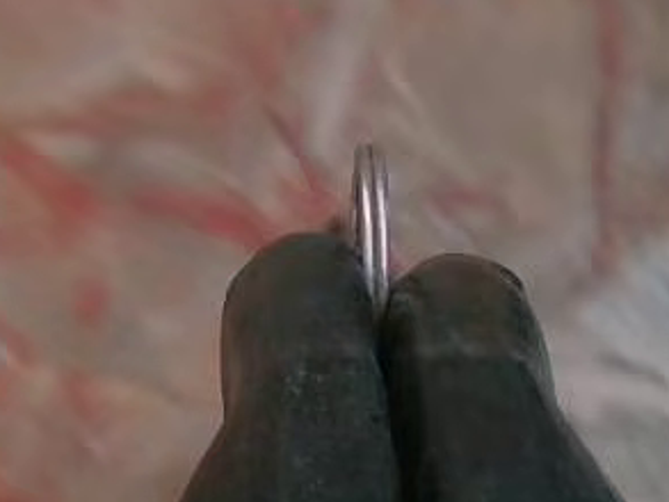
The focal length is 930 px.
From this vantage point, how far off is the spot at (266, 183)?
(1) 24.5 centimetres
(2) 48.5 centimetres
2
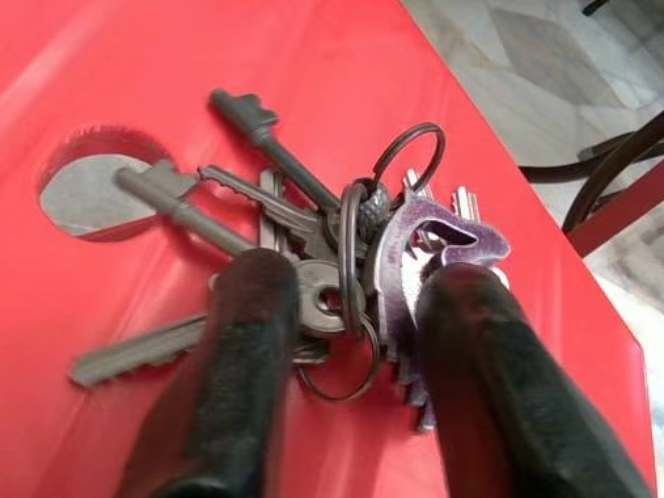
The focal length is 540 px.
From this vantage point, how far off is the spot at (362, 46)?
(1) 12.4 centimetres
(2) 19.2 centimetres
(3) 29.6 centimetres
2
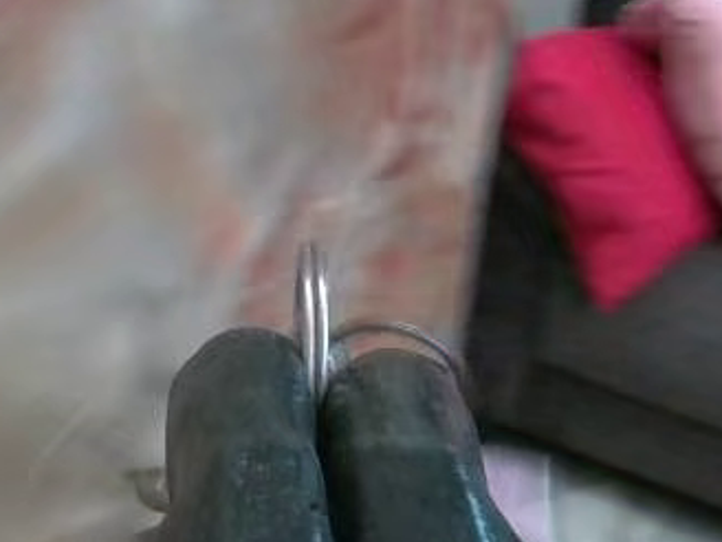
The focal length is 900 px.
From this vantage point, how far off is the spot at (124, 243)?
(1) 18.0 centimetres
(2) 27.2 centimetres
2
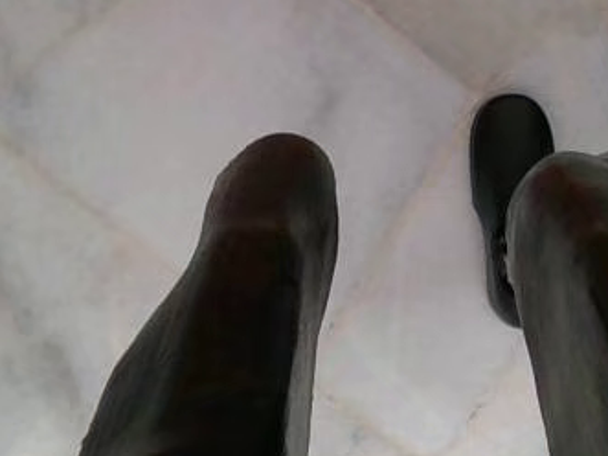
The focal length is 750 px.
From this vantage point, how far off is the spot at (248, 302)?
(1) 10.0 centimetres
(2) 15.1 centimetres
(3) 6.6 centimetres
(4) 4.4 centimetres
3
